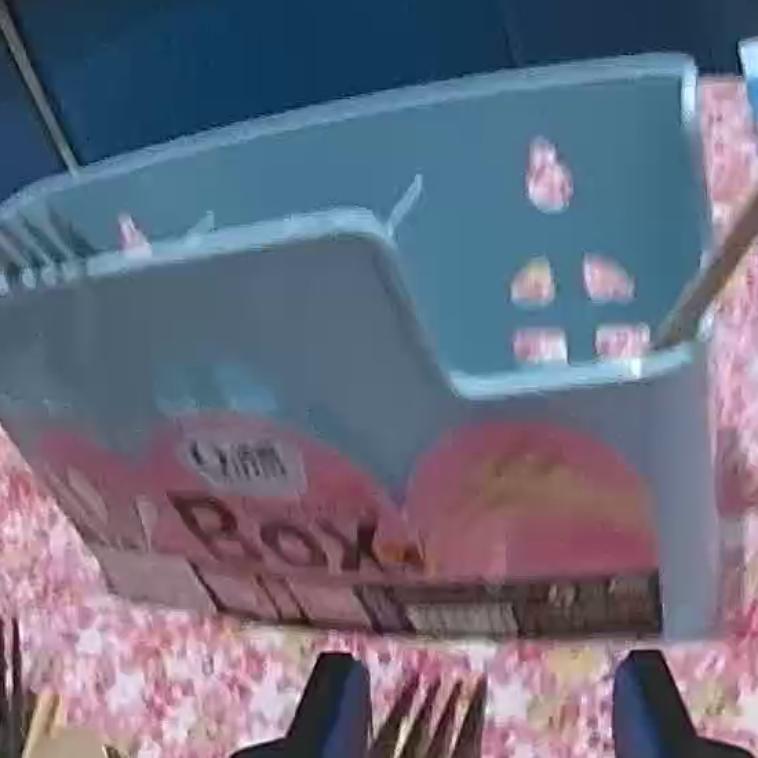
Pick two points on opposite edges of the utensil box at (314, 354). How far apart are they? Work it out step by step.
True size ≈ 12.8 cm
Edge pixels: (307, 109), (322, 624)
Size in the image = √((322 − 307)² + (624 − 109)²) = 515 px
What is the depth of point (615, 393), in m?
0.15
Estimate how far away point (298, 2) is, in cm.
64.3
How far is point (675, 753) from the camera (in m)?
0.10
